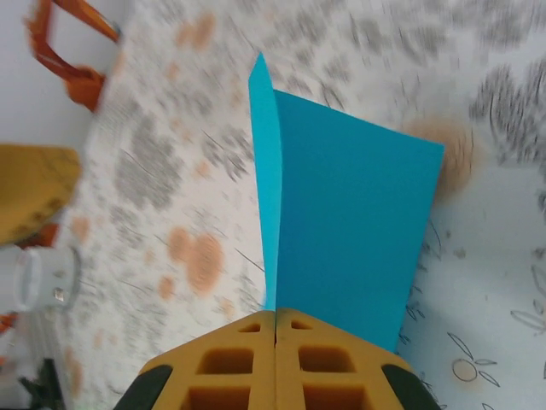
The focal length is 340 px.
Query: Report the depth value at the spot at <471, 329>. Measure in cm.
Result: 13.1 centimeters.
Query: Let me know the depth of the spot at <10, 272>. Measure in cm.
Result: 58.1 centimeters.
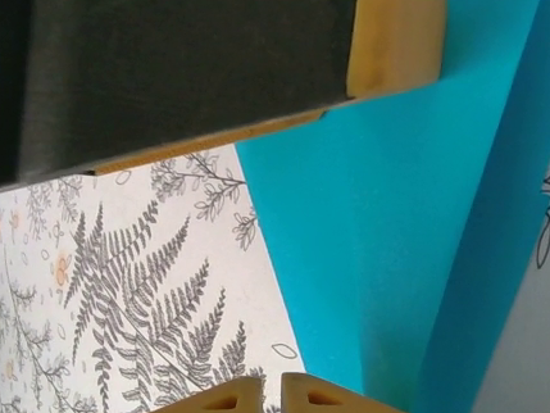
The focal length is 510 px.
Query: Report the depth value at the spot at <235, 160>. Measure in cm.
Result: 15.8 centimeters.
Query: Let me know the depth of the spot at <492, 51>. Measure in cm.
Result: 9.7 centimeters.
